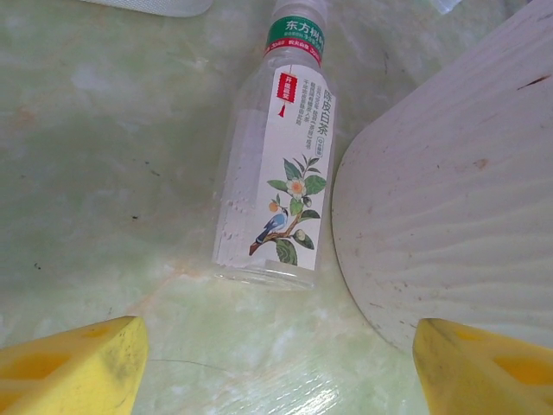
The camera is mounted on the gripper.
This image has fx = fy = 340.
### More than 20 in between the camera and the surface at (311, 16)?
no

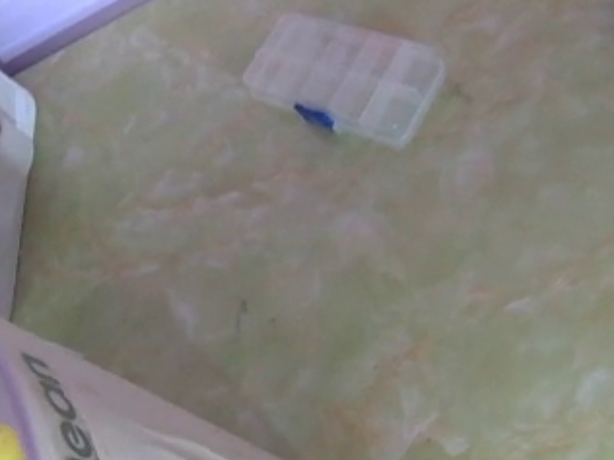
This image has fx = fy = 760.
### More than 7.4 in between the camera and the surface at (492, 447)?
yes

